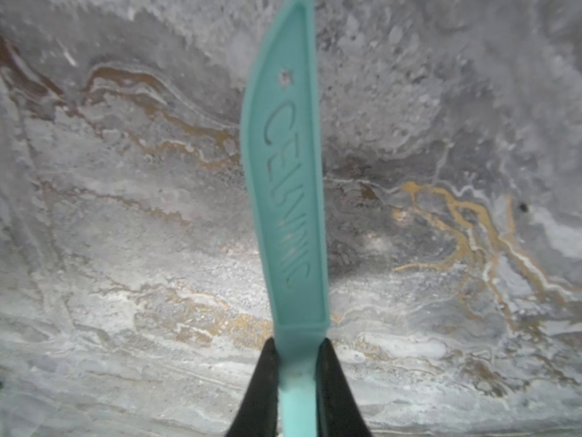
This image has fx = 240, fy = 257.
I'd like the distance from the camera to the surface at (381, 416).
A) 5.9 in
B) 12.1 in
A) 5.9 in
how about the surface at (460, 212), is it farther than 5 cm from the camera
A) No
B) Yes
B) Yes
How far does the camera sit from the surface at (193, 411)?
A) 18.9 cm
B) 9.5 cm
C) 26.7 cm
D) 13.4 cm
A) 18.9 cm
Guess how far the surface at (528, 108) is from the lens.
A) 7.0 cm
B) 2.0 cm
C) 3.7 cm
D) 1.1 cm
A) 7.0 cm
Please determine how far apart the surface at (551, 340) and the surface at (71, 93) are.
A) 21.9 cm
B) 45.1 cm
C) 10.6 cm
A) 21.9 cm
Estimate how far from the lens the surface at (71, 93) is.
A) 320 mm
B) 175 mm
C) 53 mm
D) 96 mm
D) 96 mm
